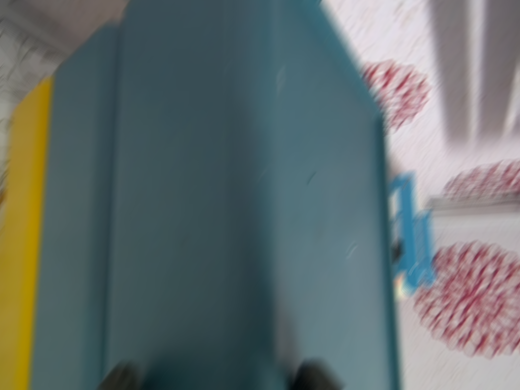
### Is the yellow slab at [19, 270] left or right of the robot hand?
left

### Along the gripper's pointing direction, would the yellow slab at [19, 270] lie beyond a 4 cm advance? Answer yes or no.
yes

